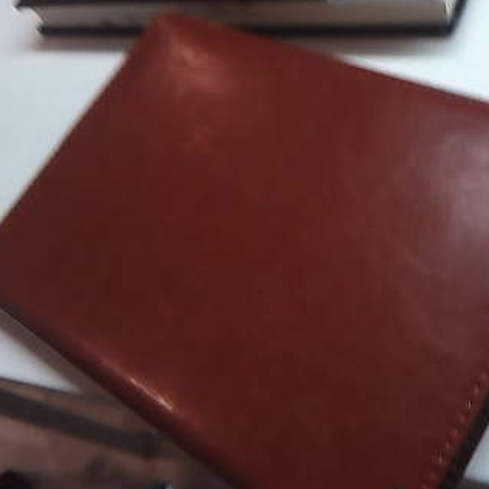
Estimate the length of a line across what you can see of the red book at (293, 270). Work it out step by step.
Physical size ≈ 14.5 cm
Edges: (168, 435), (433, 88)
Apparent size = √((433 − 168)² + (435 − 88)²) = 437 px
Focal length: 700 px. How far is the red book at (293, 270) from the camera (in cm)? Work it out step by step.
Distance from the camera = focal length × physical size / apparent size = 700 × 14.5 / 437 = 23.2 cm
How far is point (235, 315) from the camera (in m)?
0.232
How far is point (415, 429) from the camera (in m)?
0.192
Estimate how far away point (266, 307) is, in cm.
22.8
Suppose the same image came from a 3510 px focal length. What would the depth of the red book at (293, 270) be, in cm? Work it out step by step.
Distance from the camera = focal length × physical size / apparent size = 3510 × 14.5 / 437 = 116.5 cm
